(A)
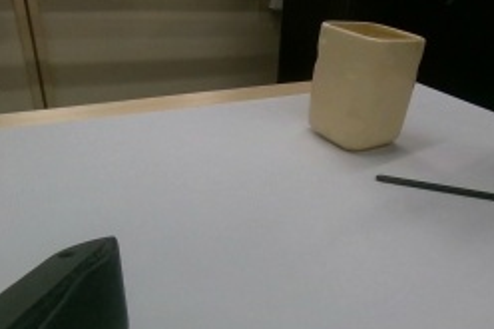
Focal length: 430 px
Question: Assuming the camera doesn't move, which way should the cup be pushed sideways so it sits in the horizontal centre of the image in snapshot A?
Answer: Left.

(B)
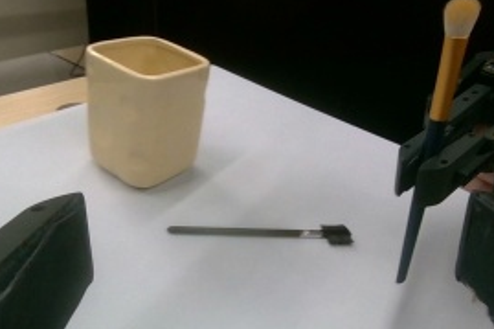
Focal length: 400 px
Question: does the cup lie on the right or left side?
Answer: Left.

